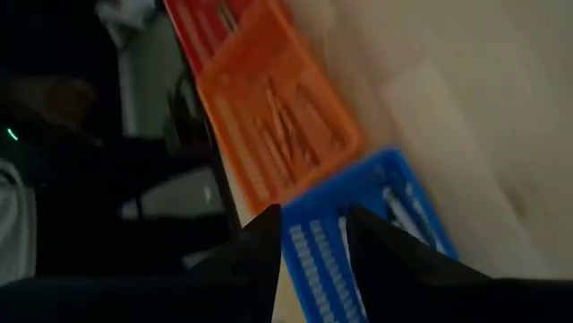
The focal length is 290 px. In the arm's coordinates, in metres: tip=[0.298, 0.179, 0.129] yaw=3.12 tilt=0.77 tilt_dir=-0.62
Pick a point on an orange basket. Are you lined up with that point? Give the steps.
Orange basket: at (289, 134)
Going straight down, the gripper lands at: (420, 193)
Offset right in the image: about -0.116 m
Offset up in the image: about 0.054 m
Image right, in the arm's axes = (cos(yaw), sin(yaw)) = (cos(3.12), sin(3.12)) = (-1.000, 0.022)
Image up, in the arm's axes = (-sin(yaw), cos(yaw)) = (-0.022, -1.000)
Move = offset right * image right + offset up * image up = -0.116 * (-1.000, 0.022) + 0.054 * (-0.022, -1.000) = (0.115, -0.057) m
Goal = tip + move = (0.298, 0.179) + (0.115, -0.057) = (0.413, 0.122) m
Distance to move = sqrt(0.115^2 + (-0.057)^2) = 0.128 m
Lined up (within 0.02 m)? 0.128 >= 0.02, so no
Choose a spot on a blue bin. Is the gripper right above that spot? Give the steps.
Blue bin: at (313, 245)
Going straight down, the gripper lands at: (420, 193)
Offset right in the image: about -0.078 m
Offset up in the image: about -0.045 m
Image right, in the arm's axes = (cos(yaw), sin(yaw)) = (cos(3.12), sin(3.12)) = (-1.000, 0.022)
Image up, in the arm's axes = (-sin(yaw), cos(yaw)) = (-0.022, -1.000)
Move = offset right * image right + offset up * image up = -0.078 * (-1.000, 0.022) + (-0.045) * (-0.022, -1.000) = (0.079, 0.043) m
Goal = tip + move = (0.298, 0.179) + (0.079, 0.043) = (0.377, 0.222) m
Distance to move = sqrt(0.079^2 + 0.043^2) = 0.090 m
Lined up (within 0.02 m)? 0.090 >= 0.02, so no
